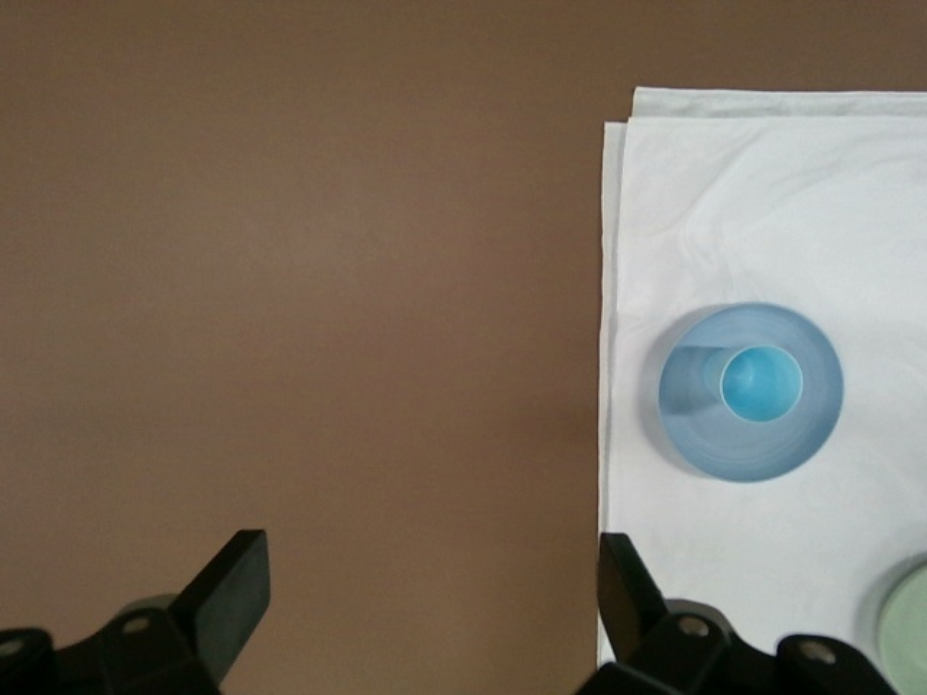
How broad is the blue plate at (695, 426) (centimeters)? 21.0 centimeters.
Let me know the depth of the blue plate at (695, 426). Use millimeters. 620 millimeters.
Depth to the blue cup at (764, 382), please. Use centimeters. 58.7 centimeters.
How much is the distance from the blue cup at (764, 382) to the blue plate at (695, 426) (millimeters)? 84 millimeters.
